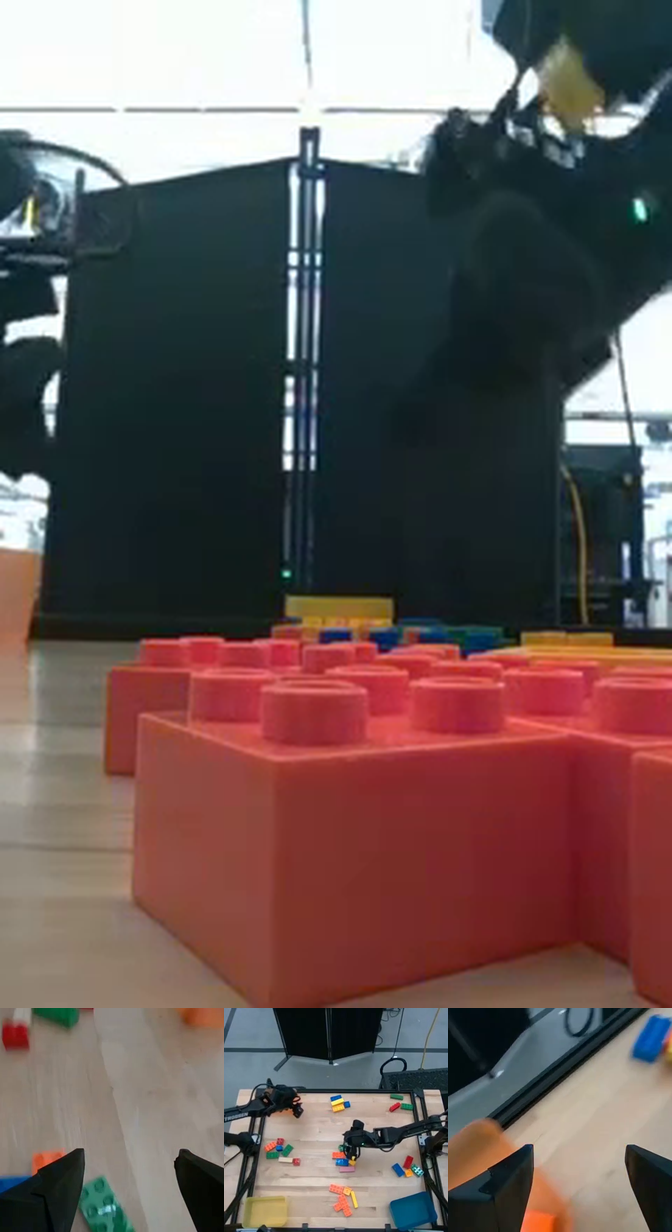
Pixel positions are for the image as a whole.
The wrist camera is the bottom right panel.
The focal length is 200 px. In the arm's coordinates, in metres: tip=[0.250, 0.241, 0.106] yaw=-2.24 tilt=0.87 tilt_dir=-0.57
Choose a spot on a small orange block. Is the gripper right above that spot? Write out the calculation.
Small orange block: pixel (538, 1222)
Spot straight below the gripper: (584, 1194)
Offset right in the picture ≈ -0.046 m
Offset up in the picture ≈ -0.026 m
Picture right, in the arm's axes = (cos(yaw), sin(yaw)) = (cos(-2.24), sin(-2.24)) = (-0.620, -0.784)
Picture up, in the arm's axes = (-sin(yaw), cos(yaw)) = (0.784, -0.620)
Move = offset right * picture right + offset up * picture up = -0.046 * (-0.620, -0.784) + (-0.026) * (0.784, -0.620) = (0.008, 0.052) m
New position = tip + move = (0.250, 0.241) + (0.008, 0.052) = (0.258, 0.293) m
Length of the move = sqrt(0.008^2 + 0.052^2) = 0.053 m
Lined up (within 0.02 m)? 0.053 >= 0.02, so no
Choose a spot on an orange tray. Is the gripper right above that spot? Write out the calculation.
Orange tray: pixel (453, 1173)
Spot straight below the gripper: (584, 1194)
Offset right in the picture ≈ -0.137 m
Offset up in the picture ≈ 0.022 m
Picture right, in the arm's axes = (cos(yaw), sin(yaw)) = (cos(-2.24), sin(-2.24)) = (-0.620, -0.784)
Picture up, in the arm's axes = (-sin(yaw), cos(yaw)) = (0.784, -0.620)
Move = offset right * picture right + offset up * picture up = -0.137 * (-0.620, -0.784) + 0.022 * (0.784, -0.620) = (0.102, 0.094) m
New position = tip + move = (0.250, 0.241) + (0.102, 0.094) = (0.352, 0.335) m
Length of the move = sqrt(0.102^2 + 0.094^2) = 0.139 m
Lined up (within 0.02 m)? 0.139 >= 0.02, so no
